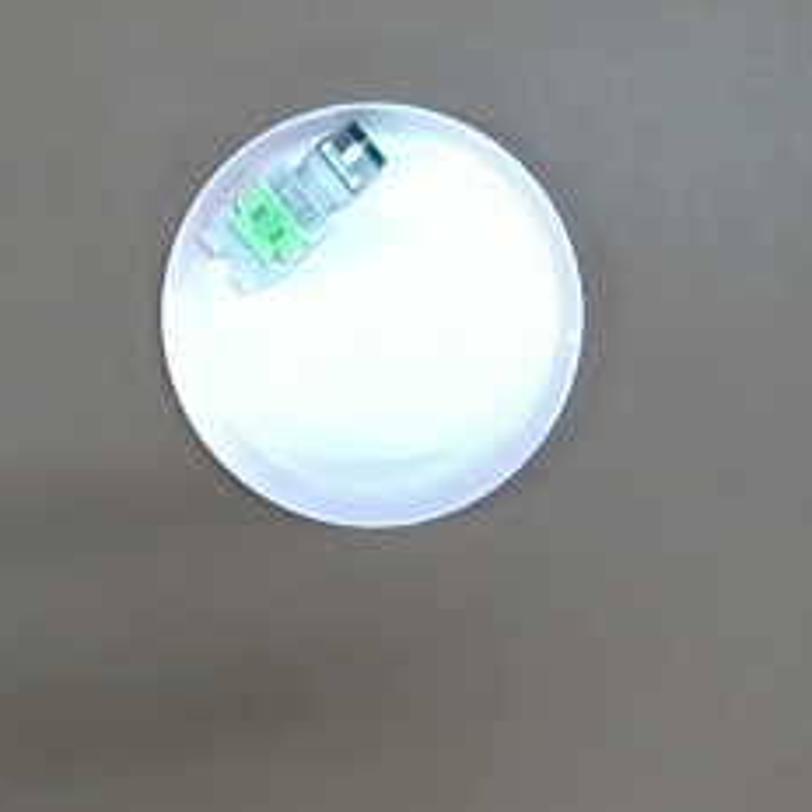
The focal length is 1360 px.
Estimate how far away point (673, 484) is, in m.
0.619
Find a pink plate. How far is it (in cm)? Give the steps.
Pixel: (418, 393)
Edge pixels: (372, 103), (372, 526)
Apparent span = 526 - 103 = 423 px
Physical span: about 18.6 cm
Distance from the camera = focal length * physical span / apparent span = 1360 * 18.6 / 423 = 59.8 cm
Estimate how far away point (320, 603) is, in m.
0.634
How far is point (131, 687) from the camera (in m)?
0.645
